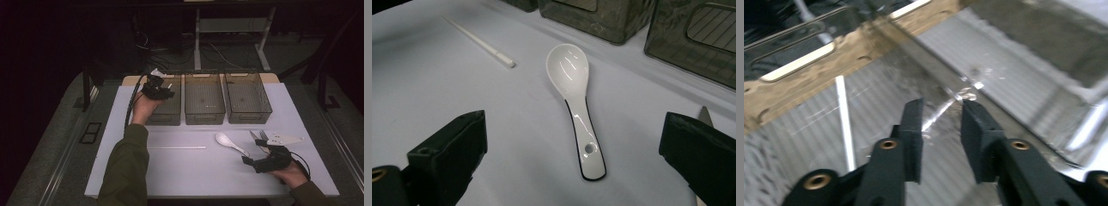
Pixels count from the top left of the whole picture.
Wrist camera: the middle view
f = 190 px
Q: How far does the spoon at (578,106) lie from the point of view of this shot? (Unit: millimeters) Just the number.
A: 168
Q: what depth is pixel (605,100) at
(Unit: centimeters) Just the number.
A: 16.9
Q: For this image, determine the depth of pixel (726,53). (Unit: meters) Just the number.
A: 0.146
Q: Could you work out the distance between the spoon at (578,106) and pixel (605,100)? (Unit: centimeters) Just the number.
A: 2.6
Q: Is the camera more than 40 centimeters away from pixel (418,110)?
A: No.
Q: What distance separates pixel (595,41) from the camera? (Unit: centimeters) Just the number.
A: 23.0
